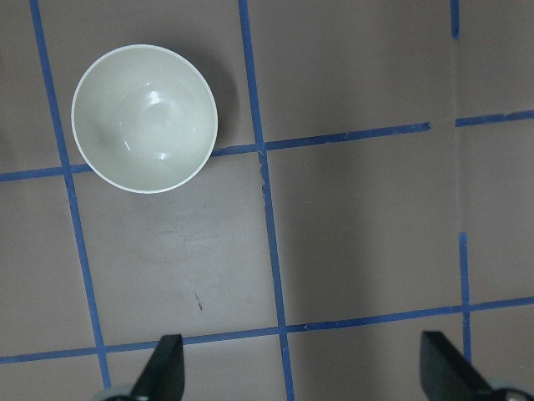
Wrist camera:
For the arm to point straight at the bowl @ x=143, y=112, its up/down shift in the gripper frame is 5.2in up.
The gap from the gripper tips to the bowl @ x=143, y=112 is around 15.1in.
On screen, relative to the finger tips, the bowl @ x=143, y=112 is higher.
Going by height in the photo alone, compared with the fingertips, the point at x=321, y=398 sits lower.
